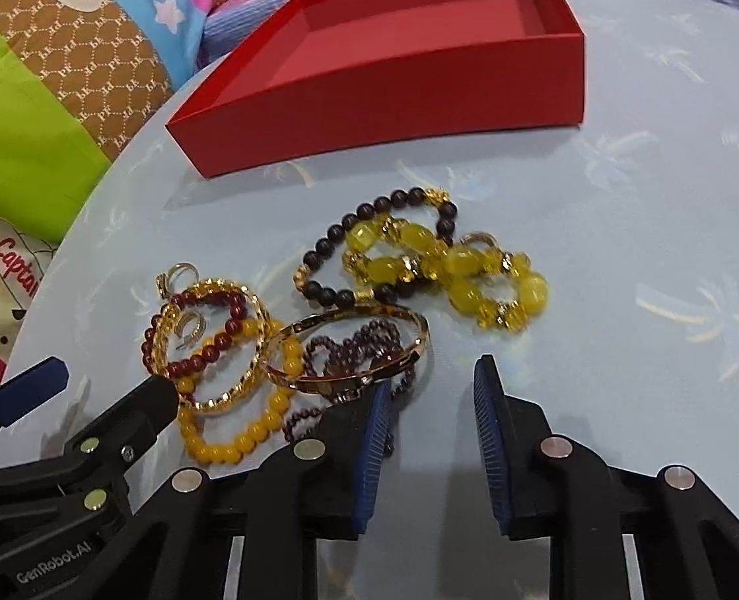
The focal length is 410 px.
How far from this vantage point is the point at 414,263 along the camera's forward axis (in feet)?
0.496

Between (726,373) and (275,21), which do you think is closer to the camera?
(726,373)

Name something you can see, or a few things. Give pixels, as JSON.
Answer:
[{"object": "rose-gold bangle", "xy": [352, 356]}]

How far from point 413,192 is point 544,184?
58 millimetres

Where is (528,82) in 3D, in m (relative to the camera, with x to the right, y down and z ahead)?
(0.070, -0.099, 0.157)

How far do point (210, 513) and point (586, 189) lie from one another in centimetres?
17.2

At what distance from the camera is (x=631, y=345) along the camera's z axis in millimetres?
114

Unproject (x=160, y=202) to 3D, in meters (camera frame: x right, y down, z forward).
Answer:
(-0.156, -0.067, 0.268)

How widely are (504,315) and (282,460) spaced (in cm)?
8.9

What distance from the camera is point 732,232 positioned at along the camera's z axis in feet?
0.376

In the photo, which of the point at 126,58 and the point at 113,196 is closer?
the point at 113,196

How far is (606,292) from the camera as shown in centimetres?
12.7

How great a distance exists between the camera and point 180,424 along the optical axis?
0.532 ft

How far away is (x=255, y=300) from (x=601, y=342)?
13.8 centimetres

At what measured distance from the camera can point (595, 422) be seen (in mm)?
107

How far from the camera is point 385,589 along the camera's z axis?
4.09 inches

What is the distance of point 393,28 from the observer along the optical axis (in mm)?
305

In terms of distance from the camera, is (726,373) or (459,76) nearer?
(726,373)
